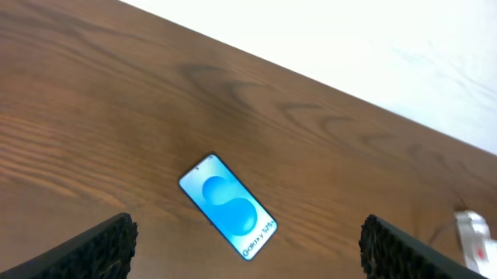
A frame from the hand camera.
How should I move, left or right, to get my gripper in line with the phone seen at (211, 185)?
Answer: left
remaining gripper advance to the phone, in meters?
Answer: 0.241
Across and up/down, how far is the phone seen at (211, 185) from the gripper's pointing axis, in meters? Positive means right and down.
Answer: -0.059, 0.158
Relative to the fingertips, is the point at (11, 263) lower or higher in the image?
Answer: lower
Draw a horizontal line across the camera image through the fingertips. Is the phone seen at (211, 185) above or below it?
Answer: above
